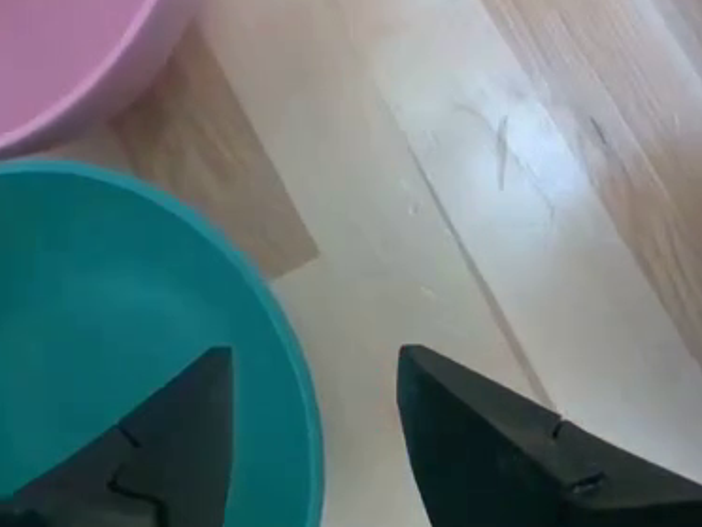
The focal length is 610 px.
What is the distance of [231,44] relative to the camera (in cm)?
21.5

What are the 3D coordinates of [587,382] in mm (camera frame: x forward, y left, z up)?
(209, -74, -38)

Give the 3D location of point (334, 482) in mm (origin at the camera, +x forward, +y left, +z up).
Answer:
(211, 6, -75)

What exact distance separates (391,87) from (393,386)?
0.332 feet

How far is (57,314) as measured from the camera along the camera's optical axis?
194 millimetres

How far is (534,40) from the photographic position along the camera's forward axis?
8.32 inches

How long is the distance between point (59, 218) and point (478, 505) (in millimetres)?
142

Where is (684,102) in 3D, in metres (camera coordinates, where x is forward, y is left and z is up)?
(0.209, -0.103, 0.050)

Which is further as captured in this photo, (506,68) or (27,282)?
(506,68)

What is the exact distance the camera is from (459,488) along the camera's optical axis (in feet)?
0.275

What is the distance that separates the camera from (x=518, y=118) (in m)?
0.211

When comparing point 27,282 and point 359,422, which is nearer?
point 27,282

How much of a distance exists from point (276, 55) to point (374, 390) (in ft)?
0.397

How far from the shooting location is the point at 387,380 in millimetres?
212

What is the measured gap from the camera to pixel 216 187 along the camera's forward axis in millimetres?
215

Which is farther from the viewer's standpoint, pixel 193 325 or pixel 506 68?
pixel 506 68

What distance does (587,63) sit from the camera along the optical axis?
0.691 feet

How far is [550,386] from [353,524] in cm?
8.0

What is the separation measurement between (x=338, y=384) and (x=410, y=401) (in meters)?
0.115

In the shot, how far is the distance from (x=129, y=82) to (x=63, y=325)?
8.7cm

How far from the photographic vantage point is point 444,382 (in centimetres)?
8.9
